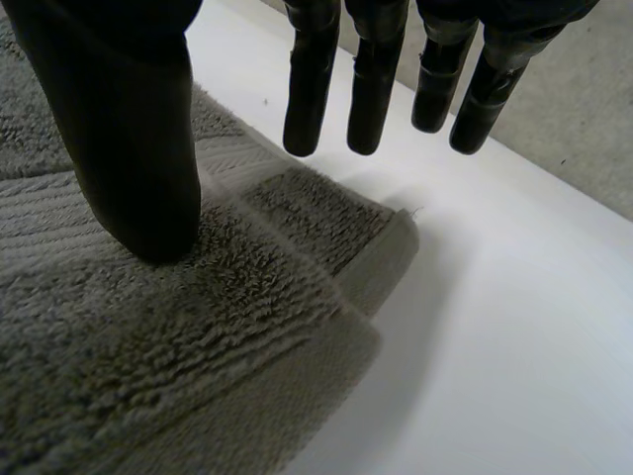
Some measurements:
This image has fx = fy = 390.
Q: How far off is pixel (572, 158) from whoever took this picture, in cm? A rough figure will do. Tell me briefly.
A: Pixel (572, 158) lies at roughly 44cm from the camera.
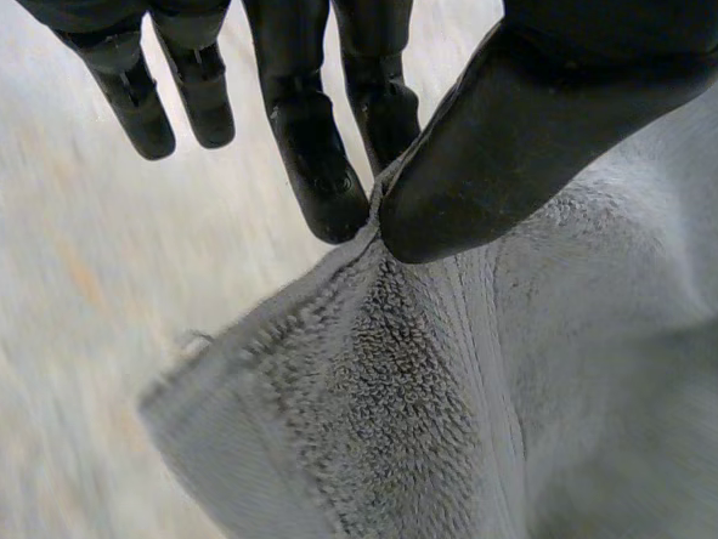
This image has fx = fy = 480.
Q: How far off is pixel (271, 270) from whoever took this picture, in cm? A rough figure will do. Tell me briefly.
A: Pixel (271, 270) lies at roughly 60cm from the camera.
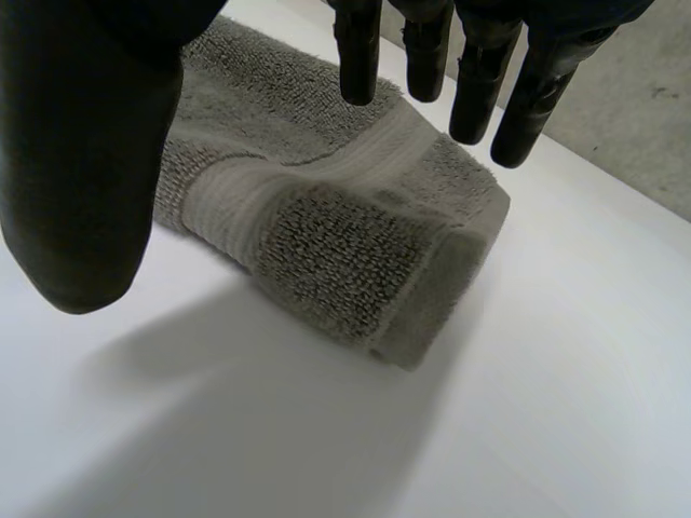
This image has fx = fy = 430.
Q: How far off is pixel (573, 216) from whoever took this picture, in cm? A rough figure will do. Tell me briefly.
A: Pixel (573, 216) lies at roughly 43cm from the camera.
